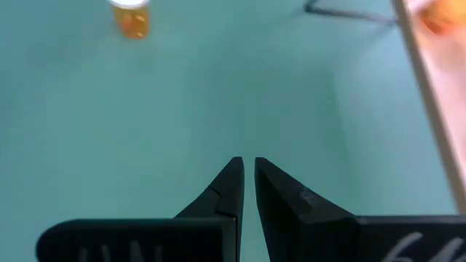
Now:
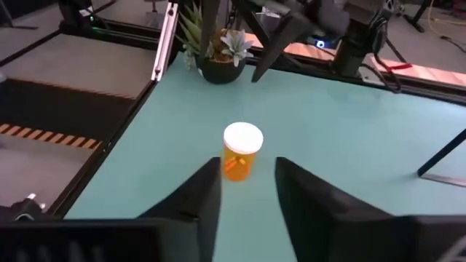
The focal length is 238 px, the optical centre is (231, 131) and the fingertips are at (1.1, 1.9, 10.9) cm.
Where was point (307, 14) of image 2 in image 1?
out of view
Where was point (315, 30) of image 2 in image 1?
out of view
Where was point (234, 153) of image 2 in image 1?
[127, 10]
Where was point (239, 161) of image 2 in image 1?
[136, 19]
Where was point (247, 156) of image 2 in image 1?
[142, 10]
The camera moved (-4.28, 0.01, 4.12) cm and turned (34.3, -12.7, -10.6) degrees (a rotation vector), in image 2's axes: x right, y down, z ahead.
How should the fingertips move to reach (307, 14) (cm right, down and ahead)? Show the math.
Same point in image 1: out of view, so can't triangulate
Estimated depth: about 22.2 cm
Right of the camera = (x - centre x) * depth / focal length = (307 - 231) * 22.2 / 238 = 7.1 cm
Down from the camera = (y - centre y) * depth / focal length = (14 - 131) * 22.2 / 238 = -10.9 cm
Offset = (right, down, depth) - fingertips = (7.1, -10.9, 22.2) - (1.1, 1.9, 10.9) = (6.0, -12.8, 11.3) cm
Would the fingertips close on that exact spot? no
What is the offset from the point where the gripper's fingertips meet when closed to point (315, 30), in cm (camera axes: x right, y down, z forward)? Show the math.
Same point in image 1: out of view, so can't triangulate
Estimated depth: about 22.7 cm
Right of the camera = (x - centre x) * depth / focal length = (315 - 231) * 22.7 / 238 = 8.0 cm
Down from the camera = (y - centre y) * depth / focal length = (30 - 131) * 22.7 / 238 = -9.6 cm
Offset = (right, down, depth) - fingertips = (8.0, -9.6, 22.7) - (1.1, 1.9, 10.9) = (6.9, -11.5, 11.8) cm
Would the fingertips close on that exact spot? no
